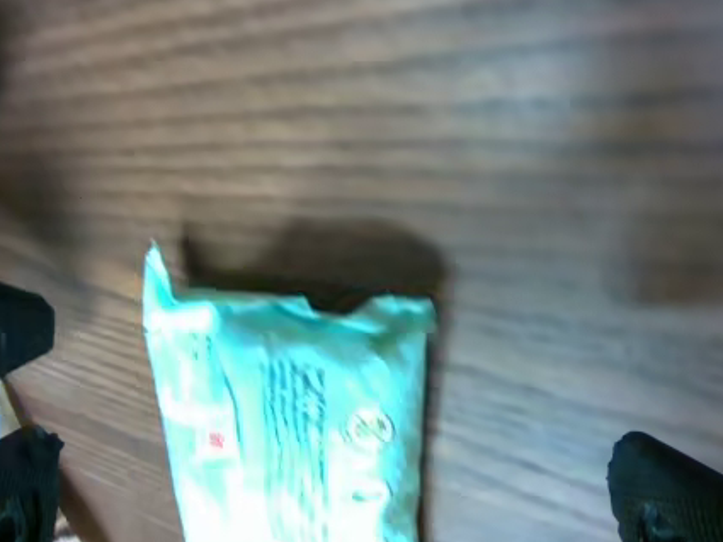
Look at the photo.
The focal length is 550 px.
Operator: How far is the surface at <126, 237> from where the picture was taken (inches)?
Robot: 6.6
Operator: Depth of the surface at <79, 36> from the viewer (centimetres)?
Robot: 14.7
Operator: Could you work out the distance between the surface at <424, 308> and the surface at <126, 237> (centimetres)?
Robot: 9.6
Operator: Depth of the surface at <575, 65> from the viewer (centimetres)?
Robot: 10.5
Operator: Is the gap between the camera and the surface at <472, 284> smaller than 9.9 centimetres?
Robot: no
